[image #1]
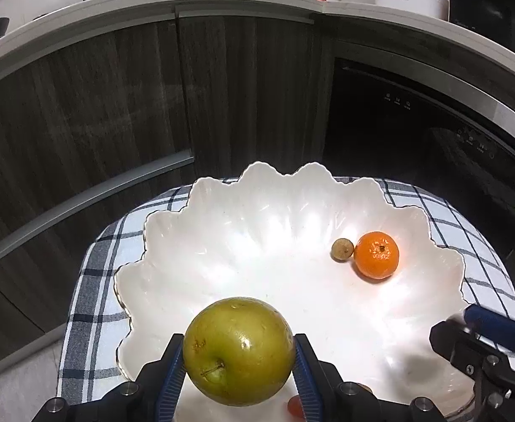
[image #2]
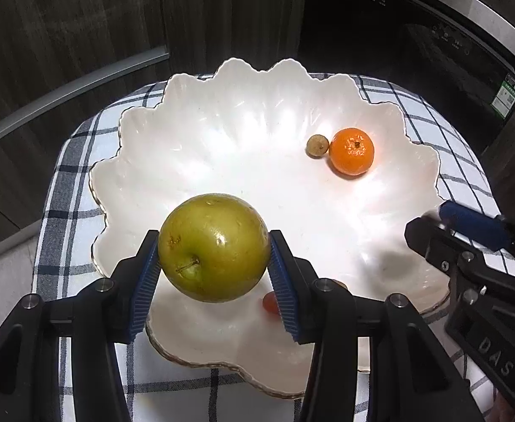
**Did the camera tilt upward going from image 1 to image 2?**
no

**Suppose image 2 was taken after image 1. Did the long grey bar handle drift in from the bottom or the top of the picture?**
the bottom

